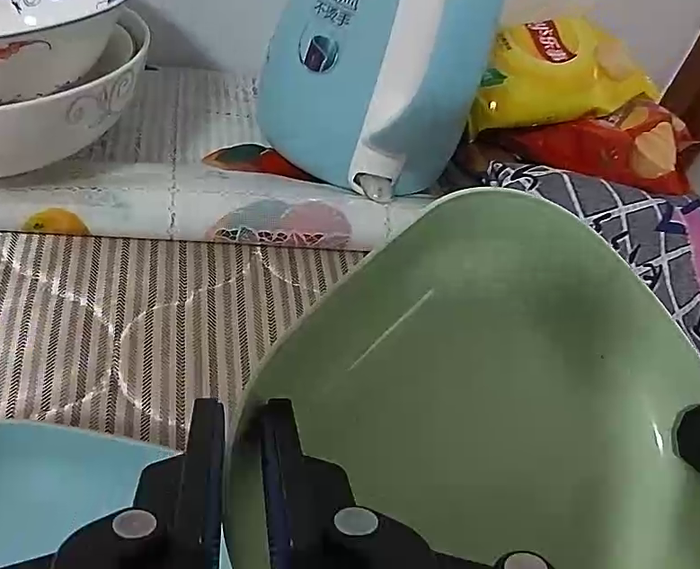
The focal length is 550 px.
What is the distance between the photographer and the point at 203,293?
28.3cm

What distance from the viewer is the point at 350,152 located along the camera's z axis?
0.33 meters

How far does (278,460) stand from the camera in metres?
0.09

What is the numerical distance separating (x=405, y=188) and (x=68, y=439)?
25.6cm

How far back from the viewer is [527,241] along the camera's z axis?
0.528 ft

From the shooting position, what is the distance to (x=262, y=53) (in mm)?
421

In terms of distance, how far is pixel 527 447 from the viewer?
0.490 ft

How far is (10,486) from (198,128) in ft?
0.88

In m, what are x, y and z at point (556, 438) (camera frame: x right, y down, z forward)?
(0.063, 0.045, 0.153)

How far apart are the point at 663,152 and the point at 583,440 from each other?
308 mm

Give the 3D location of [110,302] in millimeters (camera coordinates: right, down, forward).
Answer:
(-120, 9, 260)

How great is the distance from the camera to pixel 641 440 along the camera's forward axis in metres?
0.16

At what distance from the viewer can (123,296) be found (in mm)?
265

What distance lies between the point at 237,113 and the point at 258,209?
0.13 meters

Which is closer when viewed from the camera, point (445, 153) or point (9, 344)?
point (9, 344)

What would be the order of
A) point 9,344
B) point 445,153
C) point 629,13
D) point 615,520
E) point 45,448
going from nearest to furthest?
1. point 615,520
2. point 45,448
3. point 9,344
4. point 445,153
5. point 629,13

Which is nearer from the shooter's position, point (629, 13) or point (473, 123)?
point (473, 123)

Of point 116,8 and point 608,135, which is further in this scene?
point 608,135

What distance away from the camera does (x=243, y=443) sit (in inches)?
4.19

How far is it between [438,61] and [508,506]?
0.19 meters

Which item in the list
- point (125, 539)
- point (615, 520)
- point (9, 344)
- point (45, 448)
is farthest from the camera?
point (9, 344)

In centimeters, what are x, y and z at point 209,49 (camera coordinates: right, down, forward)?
(-10.7, -19.0, 40.8)

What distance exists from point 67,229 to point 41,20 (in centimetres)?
17.5
